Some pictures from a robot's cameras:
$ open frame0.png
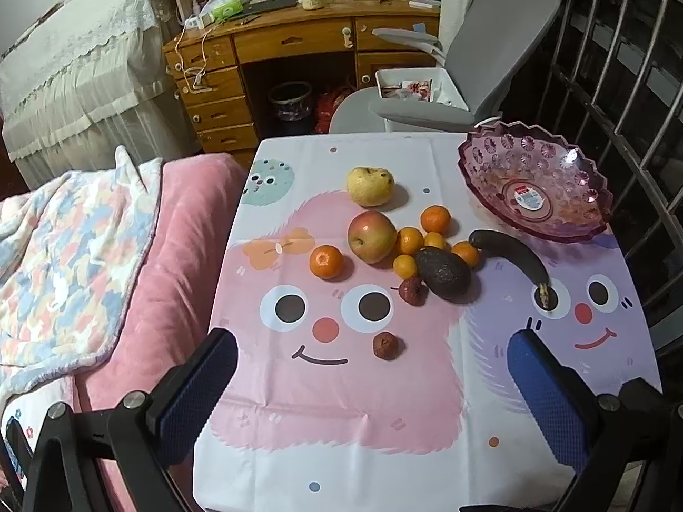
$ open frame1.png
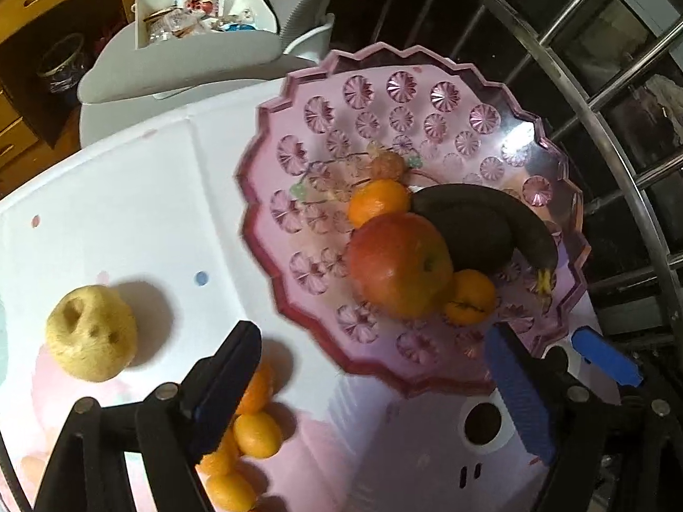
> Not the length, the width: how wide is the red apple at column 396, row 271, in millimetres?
63
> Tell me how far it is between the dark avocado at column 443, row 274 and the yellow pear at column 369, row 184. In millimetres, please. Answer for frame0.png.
177
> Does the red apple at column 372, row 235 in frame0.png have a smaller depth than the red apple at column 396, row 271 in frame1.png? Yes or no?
no
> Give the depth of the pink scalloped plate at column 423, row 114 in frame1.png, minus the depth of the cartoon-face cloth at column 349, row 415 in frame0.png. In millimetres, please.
-60
